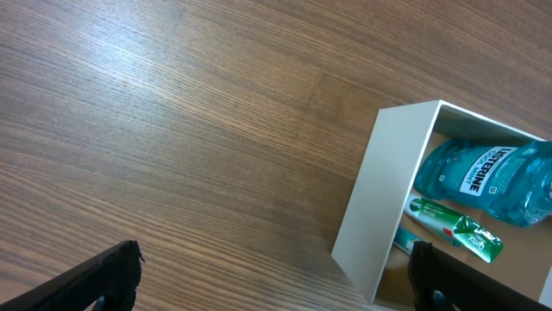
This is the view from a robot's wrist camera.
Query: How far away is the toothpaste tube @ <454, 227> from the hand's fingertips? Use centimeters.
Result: 23.2
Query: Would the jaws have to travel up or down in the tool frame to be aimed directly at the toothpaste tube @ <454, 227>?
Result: down
